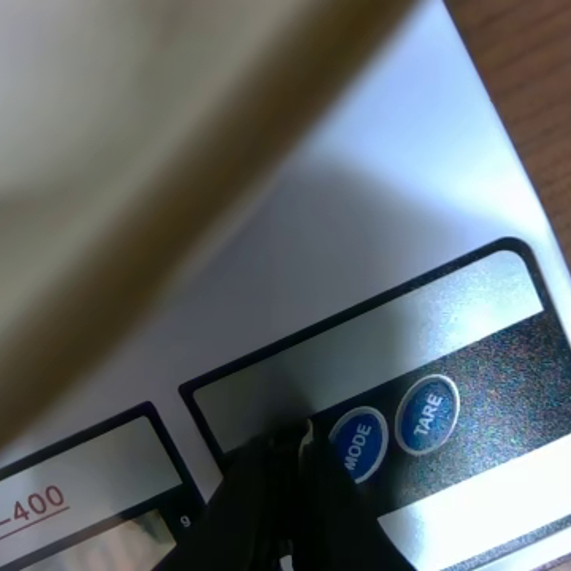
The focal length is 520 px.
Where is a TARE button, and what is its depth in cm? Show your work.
Location: (430, 405)
Opposite edges: (408, 452), (446, 376)
Apparent size = sqrt((446 - 408)^2 + (452 - 376)^2) = 85 px
Actual size ≈ 1.6 cm
Distance from the camera = focal length * actual size / apparent size = 520 * 1.6 / 85 = 9.8 cm
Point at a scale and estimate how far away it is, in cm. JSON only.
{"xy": [379, 318], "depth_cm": 9.3}
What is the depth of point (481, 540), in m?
0.097
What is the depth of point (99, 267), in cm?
9.4
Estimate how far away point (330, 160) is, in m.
0.091
